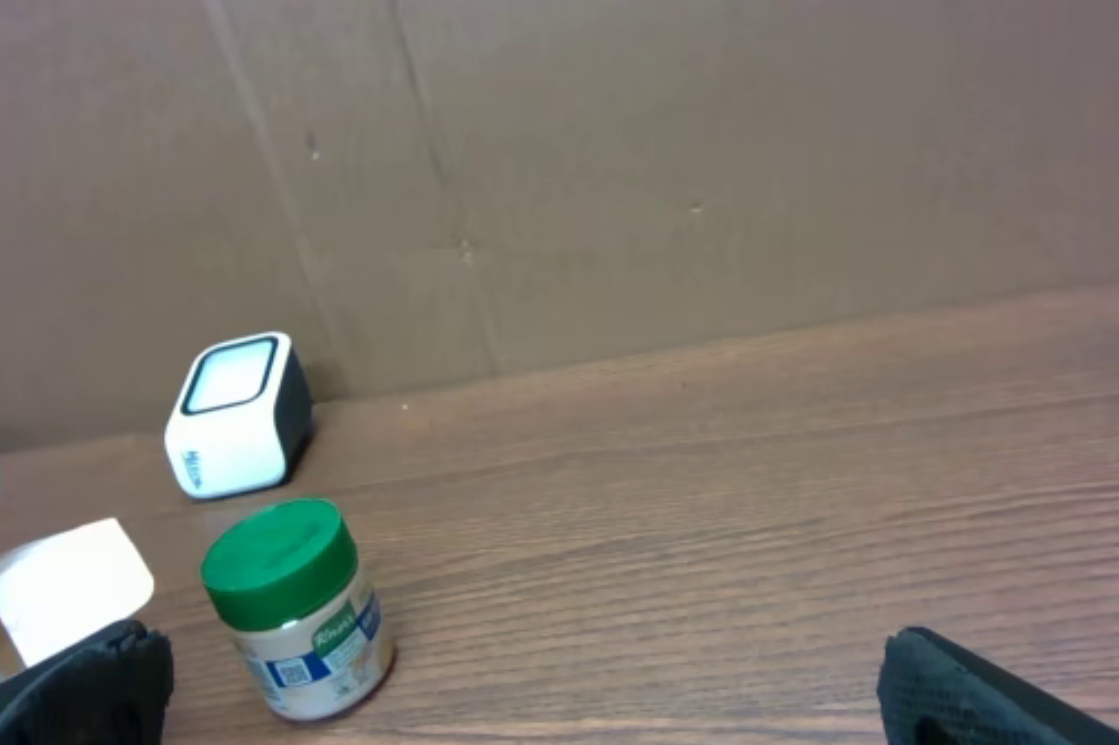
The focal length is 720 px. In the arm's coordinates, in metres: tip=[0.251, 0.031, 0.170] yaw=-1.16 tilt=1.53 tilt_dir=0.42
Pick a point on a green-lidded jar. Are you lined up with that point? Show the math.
Green-lidded jar: at (285, 579)
Where the gripper would land if lowered straight down: below the image
Gap right in the image ~ -0.134 m
Gap up in the image ~ 0.165 m
Image right, in the arm's axes = (cos(yaw), sin(yaw)) = (cos(-1.16), sin(-1.16)) = (0.399, -0.917)
Image up, in the arm's axes = (-sin(yaw), cos(yaw)) = (0.917, 0.399)
Move = gap right * image right + gap up * image up = -0.134 * (0.399, -0.917) + 0.165 * (0.917, 0.399) = (0.098, 0.189) m
New position = tip + move = (0.251, 0.031) + (0.098, 0.189) = (0.349, 0.220) m
Distance to move = sqrt(0.098**2 + 0.189**2) = 0.213 m
Lined up (within 0.02 m)? 0.213 >= 0.02, so no
